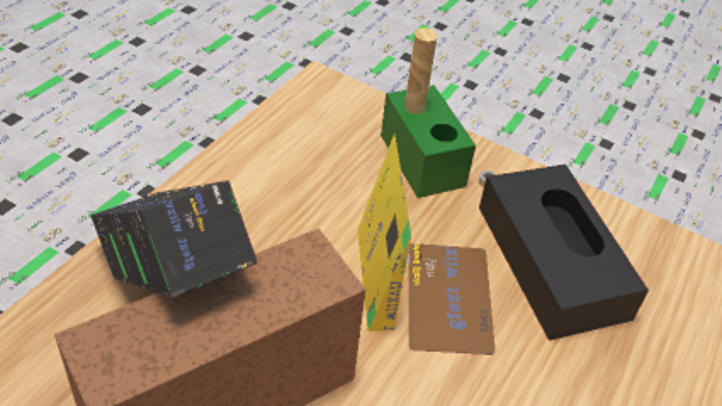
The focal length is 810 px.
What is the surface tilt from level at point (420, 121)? 3°
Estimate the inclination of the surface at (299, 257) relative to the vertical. 90°
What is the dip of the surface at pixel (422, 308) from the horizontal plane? 0°
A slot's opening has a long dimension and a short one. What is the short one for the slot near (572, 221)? 3 centimeters
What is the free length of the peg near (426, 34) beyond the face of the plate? 6 centimeters
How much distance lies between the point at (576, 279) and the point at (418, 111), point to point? 17 centimeters
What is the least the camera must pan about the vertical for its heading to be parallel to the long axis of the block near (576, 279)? 21°
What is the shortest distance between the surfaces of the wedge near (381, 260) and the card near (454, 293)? 1 centimeter
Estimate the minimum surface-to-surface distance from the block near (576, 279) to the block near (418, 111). 2 centimeters
